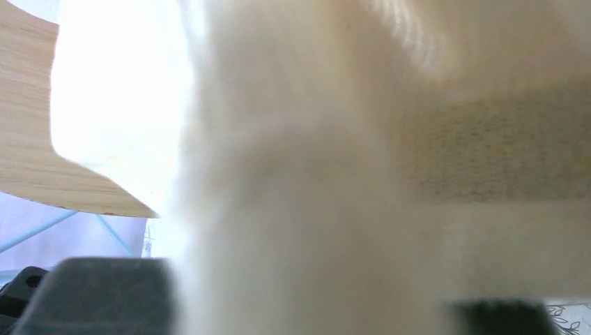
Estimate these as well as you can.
How much distance separates the camera from the point at <105, 213>? I need it in inches. Tell me briefly.
Answer: About 5.4in.
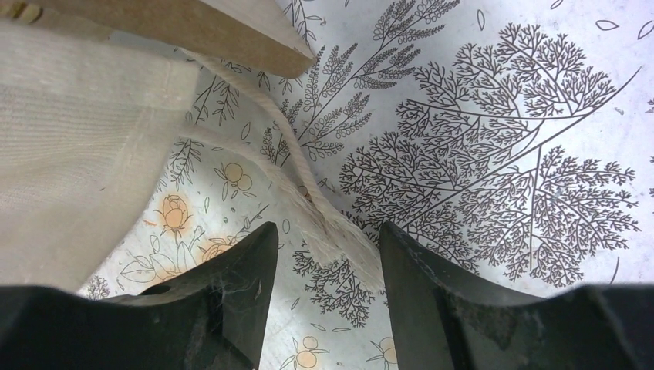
How much distance separates the camera from the point at <427, 215>? I need it in inches. Tell me briefly.
Answer: About 5.8in.
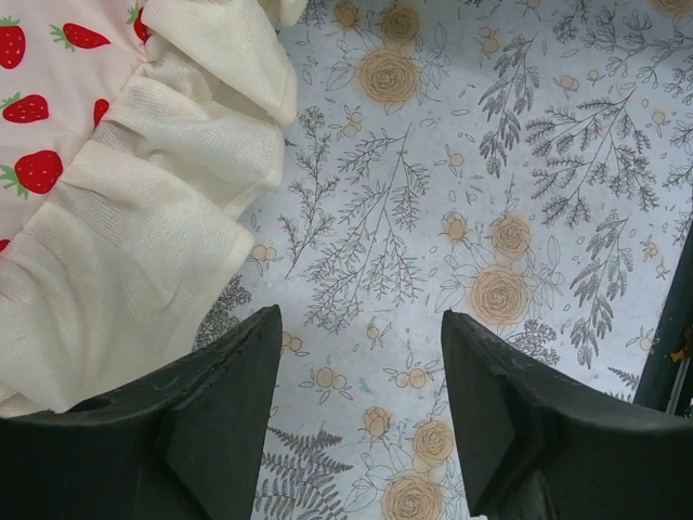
How much distance separates the camera from the point at <47, 147>? I need it in inches. Tell me briefly.
Answer: About 6.9in.
